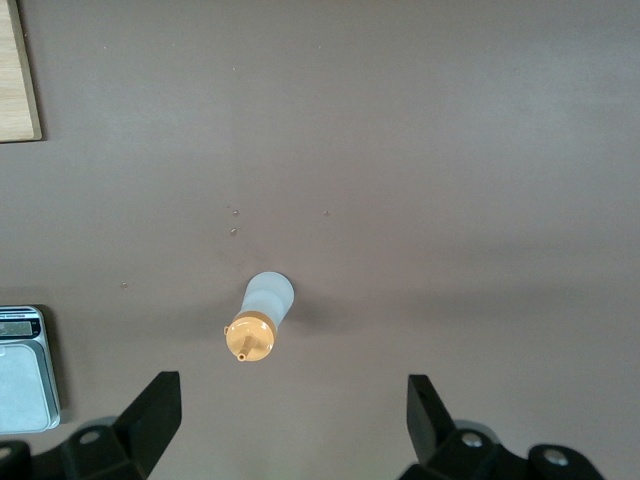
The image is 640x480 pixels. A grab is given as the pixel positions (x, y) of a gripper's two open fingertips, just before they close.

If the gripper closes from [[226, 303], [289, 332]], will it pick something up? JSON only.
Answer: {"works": false, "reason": "slips"}

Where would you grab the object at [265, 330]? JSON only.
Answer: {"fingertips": [[220, 318], [283, 345]]}

